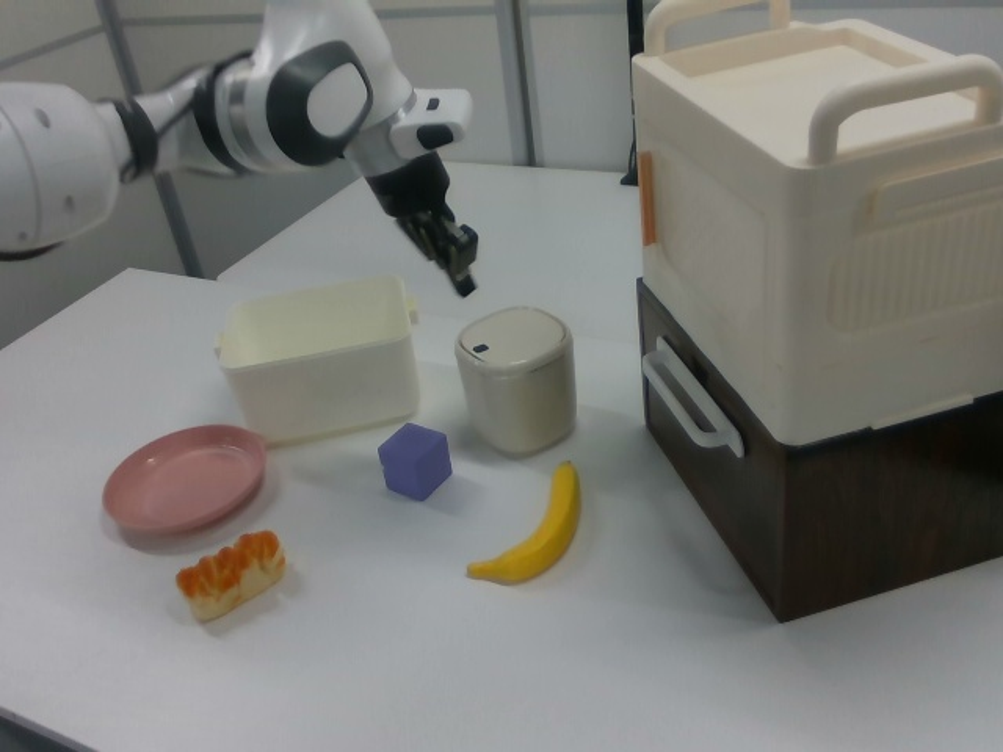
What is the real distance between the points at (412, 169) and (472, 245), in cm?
9.7
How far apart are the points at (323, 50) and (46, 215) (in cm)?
28.5
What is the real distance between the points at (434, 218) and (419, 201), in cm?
2.5
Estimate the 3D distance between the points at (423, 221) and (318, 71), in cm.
21.8
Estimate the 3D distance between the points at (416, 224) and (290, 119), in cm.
23.3
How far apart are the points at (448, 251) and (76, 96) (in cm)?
42.4
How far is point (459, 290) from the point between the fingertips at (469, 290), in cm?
1.6
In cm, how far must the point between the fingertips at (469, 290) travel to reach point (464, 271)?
3.1
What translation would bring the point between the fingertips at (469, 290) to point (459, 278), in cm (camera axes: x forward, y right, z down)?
-2.9, -0.9, -1.1
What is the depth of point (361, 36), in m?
0.818
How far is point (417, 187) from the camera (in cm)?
91.0
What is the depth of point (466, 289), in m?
1.015
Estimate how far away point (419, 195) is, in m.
0.914
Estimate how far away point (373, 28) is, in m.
0.831
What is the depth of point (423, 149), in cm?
87.8
